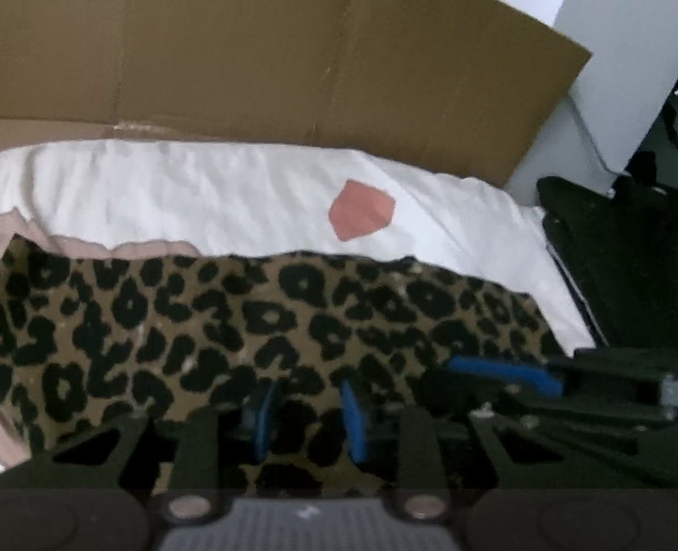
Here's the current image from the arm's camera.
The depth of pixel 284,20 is 0.299 m.
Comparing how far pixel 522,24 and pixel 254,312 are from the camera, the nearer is pixel 254,312.
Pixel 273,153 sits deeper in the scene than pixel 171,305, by 0.162 m.
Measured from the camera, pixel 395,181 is 0.343 m away.
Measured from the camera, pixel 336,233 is 0.284 m away.
